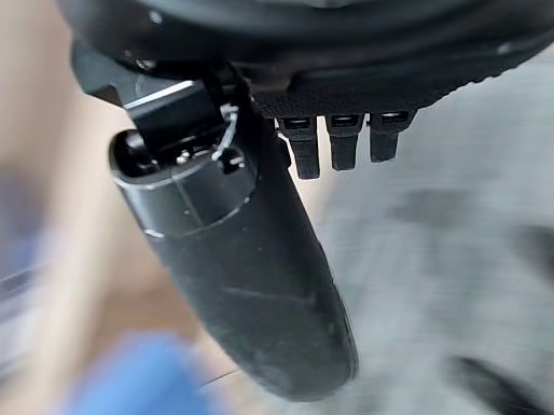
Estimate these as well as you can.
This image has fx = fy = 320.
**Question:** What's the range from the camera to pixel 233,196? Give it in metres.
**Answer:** 0.062m

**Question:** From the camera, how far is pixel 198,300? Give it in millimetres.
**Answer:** 75mm

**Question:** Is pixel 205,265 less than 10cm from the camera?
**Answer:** yep

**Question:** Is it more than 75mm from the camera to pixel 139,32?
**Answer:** nope

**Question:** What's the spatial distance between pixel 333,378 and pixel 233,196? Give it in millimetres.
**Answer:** 71mm

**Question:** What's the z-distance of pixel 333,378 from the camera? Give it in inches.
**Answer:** 3.9in

